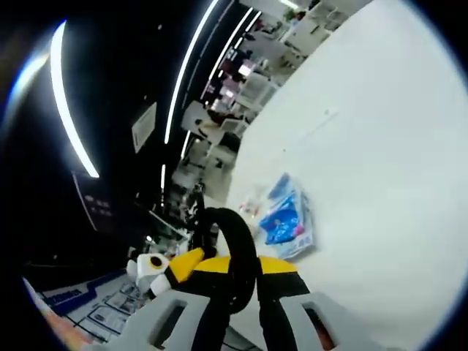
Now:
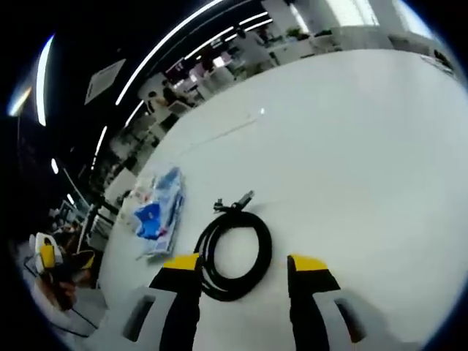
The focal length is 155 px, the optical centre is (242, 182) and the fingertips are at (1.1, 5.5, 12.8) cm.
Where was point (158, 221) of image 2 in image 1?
[290, 223]
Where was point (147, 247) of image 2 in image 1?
[283, 250]
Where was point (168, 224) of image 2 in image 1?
[303, 221]
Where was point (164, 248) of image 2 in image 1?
[308, 243]
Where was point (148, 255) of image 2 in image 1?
[291, 255]
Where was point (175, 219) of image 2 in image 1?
[309, 215]
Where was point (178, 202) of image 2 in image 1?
[305, 202]
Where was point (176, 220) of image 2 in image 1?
[310, 216]
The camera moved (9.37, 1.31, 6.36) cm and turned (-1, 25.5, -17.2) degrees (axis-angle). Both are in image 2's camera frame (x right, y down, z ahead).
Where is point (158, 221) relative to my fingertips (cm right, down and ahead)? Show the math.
Match in image 1: (290, 223)
Lens distortion: too large to triangulate
Depth by eye ≈ 27.1 cm
Right of the camera ≈ -16.9 cm
Down from the camera ≈ 7.9 cm
From the fingertips = (right, down, depth) − fingertips = (-16.9, 7.9, 27.1) − (1.1, 5.5, 12.8) = (-18.0, 2.4, 14.3) cm
Between the fingers? no
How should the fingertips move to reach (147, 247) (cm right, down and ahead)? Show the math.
Match in image 1: (283, 250)
Lens distortion: too large to triangulate
Depth by eye ≈ 24.9 cm
Right of the camera ≈ -19.1 cm
Down from the camera ≈ 13.1 cm
From the fingertips = (right, down, depth) − fingertips = (-19.1, 13.1, 24.9) − (1.1, 5.5, 12.8) = (-20.2, 7.6, 12.1) cm
Between the fingers? no
